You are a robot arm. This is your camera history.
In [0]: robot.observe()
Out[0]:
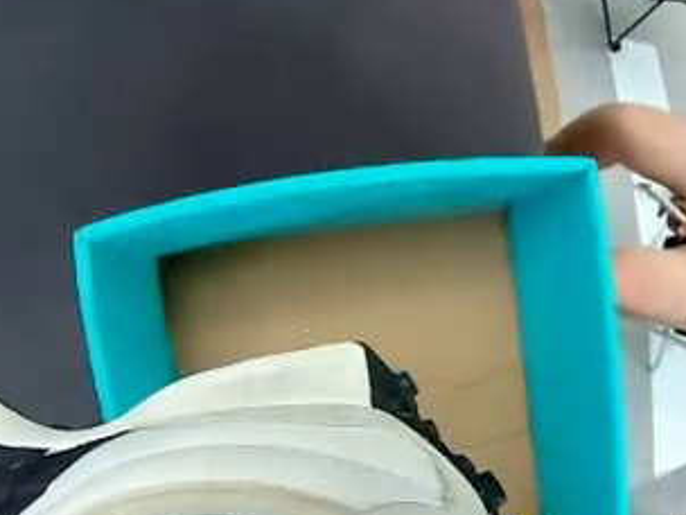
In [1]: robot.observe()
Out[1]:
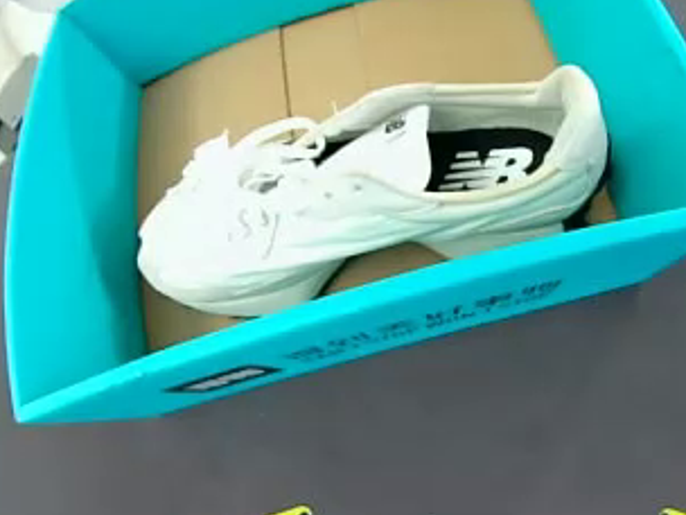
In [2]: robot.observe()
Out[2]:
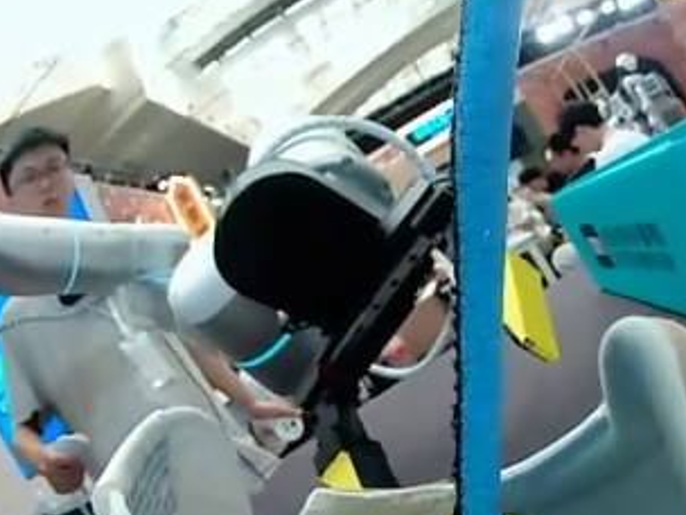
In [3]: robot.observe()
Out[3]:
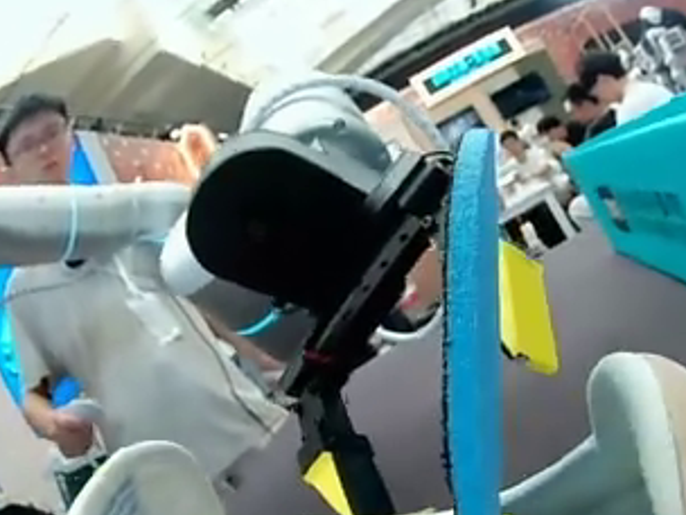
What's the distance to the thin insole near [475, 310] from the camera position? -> 78 mm
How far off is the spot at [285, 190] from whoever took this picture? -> 205 mm
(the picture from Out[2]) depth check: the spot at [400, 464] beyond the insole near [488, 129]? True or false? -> true
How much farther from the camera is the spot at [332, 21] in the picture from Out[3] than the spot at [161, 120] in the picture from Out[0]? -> 6240 mm
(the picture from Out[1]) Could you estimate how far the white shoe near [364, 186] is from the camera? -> 208 mm
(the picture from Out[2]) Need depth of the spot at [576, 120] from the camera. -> 2102 mm
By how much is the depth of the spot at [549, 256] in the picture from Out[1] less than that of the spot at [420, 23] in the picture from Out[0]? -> 241 mm
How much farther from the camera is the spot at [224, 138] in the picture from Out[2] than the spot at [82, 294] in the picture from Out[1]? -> 6571 mm
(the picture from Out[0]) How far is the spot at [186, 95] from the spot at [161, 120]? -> 29 mm
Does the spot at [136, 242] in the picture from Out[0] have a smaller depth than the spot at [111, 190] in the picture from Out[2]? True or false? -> true
